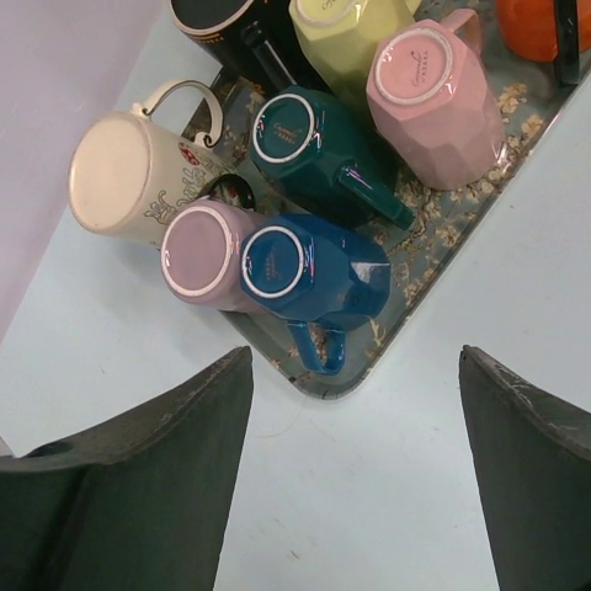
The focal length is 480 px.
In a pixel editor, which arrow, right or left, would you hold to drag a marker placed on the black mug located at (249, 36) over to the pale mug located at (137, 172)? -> left
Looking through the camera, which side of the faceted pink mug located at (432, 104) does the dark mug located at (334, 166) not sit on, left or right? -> right
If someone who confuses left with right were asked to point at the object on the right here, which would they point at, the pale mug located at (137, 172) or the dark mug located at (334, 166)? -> the pale mug
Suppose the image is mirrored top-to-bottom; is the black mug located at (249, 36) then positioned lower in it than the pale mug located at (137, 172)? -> yes
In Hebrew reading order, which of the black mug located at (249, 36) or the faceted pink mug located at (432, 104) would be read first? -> the faceted pink mug
